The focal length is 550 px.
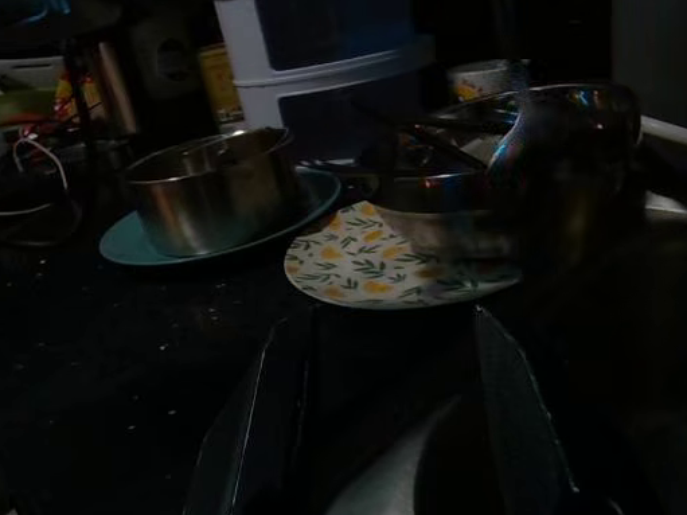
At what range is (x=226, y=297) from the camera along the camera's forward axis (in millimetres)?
368

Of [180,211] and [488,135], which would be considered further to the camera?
[180,211]

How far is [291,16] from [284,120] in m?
0.105

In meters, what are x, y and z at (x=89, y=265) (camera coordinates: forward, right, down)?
(0.468, -0.221, 0.006)

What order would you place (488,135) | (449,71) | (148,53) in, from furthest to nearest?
(148,53)
(449,71)
(488,135)

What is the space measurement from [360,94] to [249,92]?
4.92 inches

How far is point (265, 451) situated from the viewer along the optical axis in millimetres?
69

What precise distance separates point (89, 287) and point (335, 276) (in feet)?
0.672

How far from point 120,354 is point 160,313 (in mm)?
44

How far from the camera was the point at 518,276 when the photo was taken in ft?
0.998

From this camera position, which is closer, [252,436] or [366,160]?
[252,436]

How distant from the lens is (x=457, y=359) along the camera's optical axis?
29.6 centimetres

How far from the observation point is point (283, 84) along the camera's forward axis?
543mm

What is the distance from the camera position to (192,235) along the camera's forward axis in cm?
42.9

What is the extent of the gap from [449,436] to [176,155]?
0.369m

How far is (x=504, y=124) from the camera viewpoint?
36.9 centimetres

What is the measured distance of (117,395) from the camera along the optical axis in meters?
0.291

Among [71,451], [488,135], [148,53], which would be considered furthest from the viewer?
[148,53]

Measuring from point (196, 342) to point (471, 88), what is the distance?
38.0 cm

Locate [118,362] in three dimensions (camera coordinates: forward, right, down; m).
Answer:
(0.320, -0.133, 0.062)

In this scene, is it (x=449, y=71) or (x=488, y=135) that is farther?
(x=449, y=71)

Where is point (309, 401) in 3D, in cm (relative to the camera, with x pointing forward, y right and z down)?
(8.0, -0.5, 2.1)

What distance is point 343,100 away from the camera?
1.771ft
